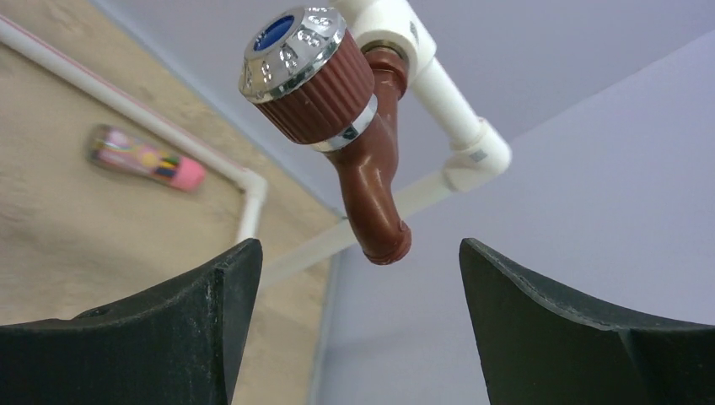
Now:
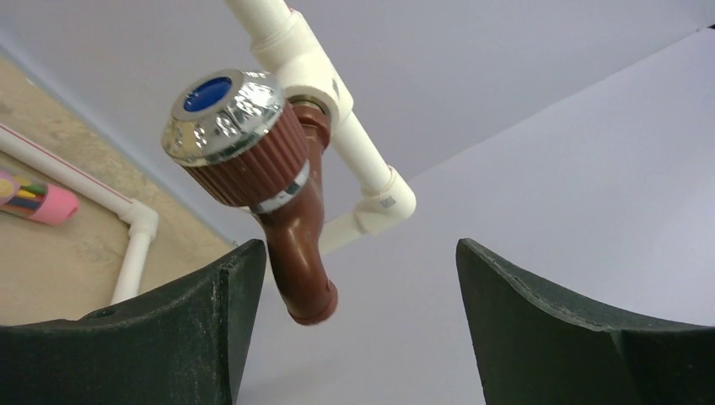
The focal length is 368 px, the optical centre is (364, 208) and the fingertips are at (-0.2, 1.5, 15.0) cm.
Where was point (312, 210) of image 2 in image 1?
[384, 150]
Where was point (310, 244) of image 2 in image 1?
[381, 182]
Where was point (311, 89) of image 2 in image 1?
[387, 33]
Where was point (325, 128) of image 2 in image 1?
[401, 72]
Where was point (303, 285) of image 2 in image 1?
[374, 224]
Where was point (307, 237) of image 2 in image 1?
[377, 175]
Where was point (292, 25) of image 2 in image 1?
out of view
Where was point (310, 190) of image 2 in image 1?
[382, 130]
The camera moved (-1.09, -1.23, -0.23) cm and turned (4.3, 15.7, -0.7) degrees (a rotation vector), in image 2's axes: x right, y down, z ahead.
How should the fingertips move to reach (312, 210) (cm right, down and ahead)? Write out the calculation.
Match in image 1: (384, 150)
Lens distortion: small
Corrected for the turn = (384, 150) rotated by (-4.3, -15.7, 0.7) degrees = (283, 177)
Shift in y = 177 - 210 = -33 px
Pixels from centre = 177 - 208 = -31 px
Depth = (focal length · move down - pixels from centre · move ahead) / shift = (368 · (-1.23) - (-31) · (-0.23)) / (-33) = (-452.64 - 7.13) / (-33) = -459.77 / (-33) = 13.9 cm
Right of the camera = (x - centre x) · depth / focal length = (312 - 364) · 13.9 / 368 = -2.0 cm
Down from the camera = (y - centre y) · depth / focal length = (210 - 208) · 13.9 / 368 = 0.1 cm
Offset = (right, down, depth) - fingertips = (-2.0, 0.1, 13.9) - (-0.2, 1.5, 15.0) = (-1.8, -1.4, -1.1) cm
Is that point where the fingertips would close? maybe
